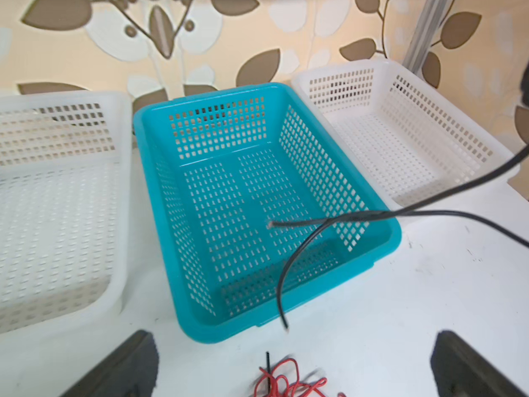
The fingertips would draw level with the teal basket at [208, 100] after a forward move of 41 cm.
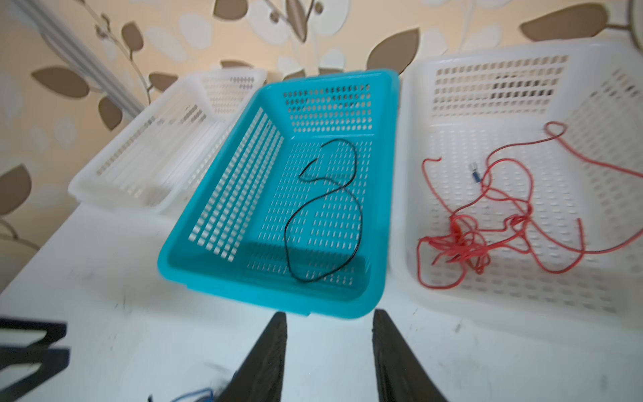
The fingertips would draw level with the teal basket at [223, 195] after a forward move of 24 cm.
